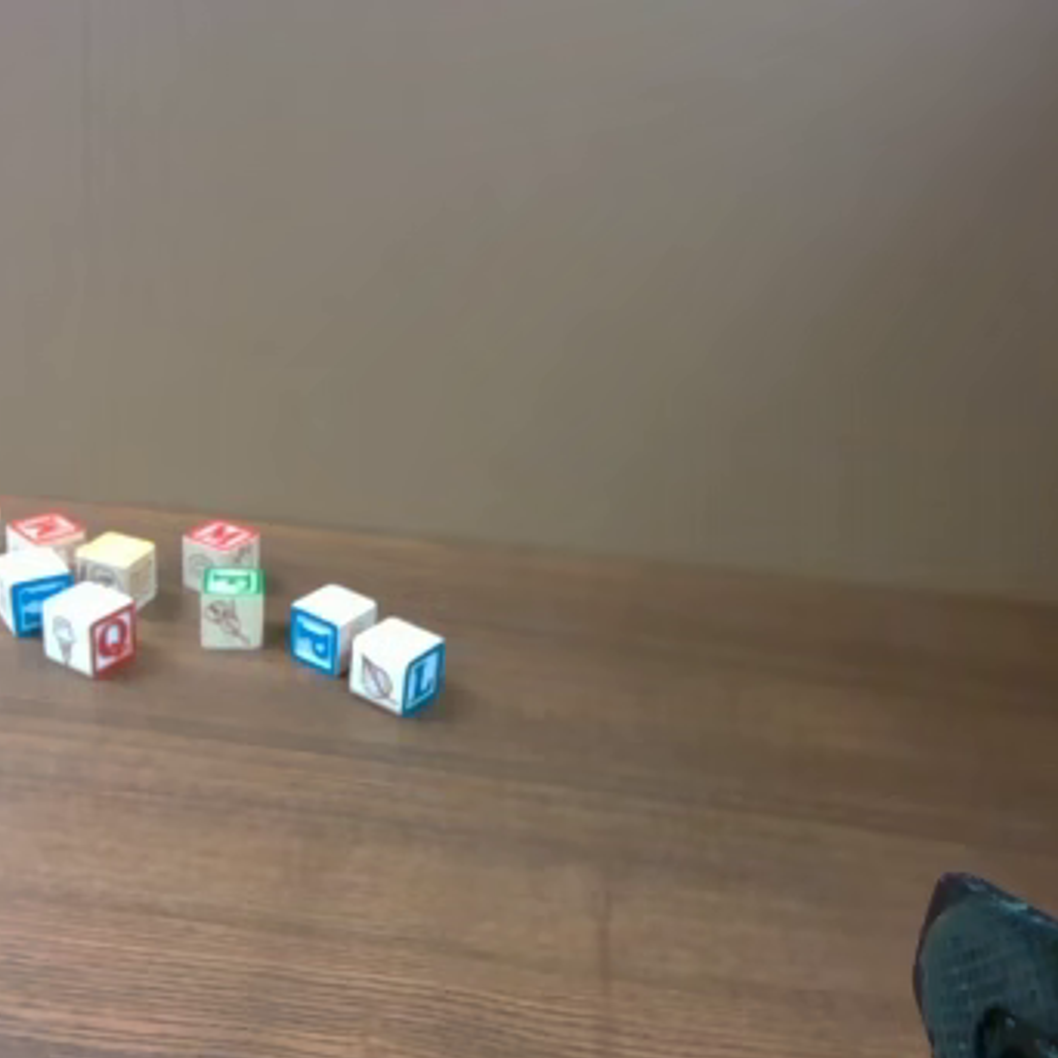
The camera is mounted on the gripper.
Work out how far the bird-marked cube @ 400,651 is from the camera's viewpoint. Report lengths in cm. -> 45.3 cm
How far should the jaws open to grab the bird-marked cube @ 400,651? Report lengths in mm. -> 41 mm
